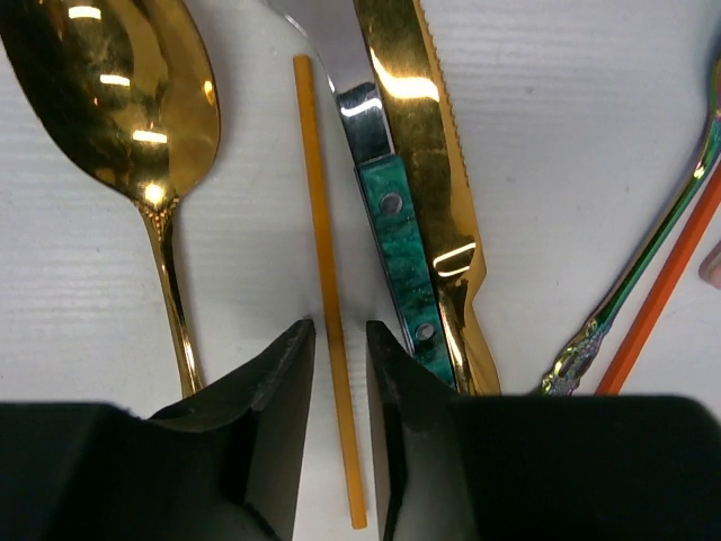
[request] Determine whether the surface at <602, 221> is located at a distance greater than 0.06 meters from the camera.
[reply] Yes.
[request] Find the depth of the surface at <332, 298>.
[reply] Approx. 0.143 meters.
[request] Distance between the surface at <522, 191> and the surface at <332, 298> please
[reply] Approx. 0.068 meters.
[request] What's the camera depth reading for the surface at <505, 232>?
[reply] Approx. 0.141 meters.
